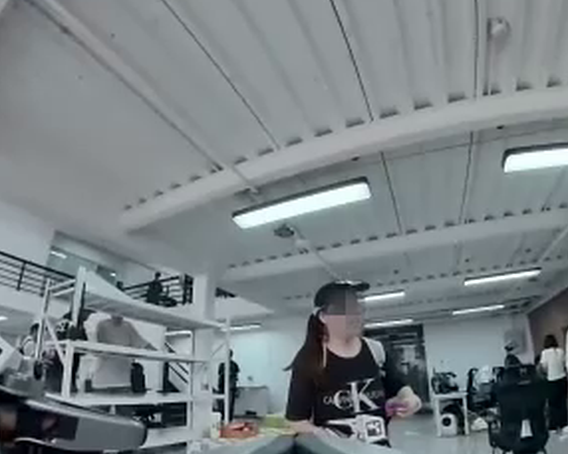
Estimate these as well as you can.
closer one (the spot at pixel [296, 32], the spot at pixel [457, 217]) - The spot at pixel [296, 32]
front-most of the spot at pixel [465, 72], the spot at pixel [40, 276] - The spot at pixel [465, 72]
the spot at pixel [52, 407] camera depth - 0.18 metres
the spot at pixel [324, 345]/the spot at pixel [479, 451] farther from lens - The spot at pixel [479, 451]
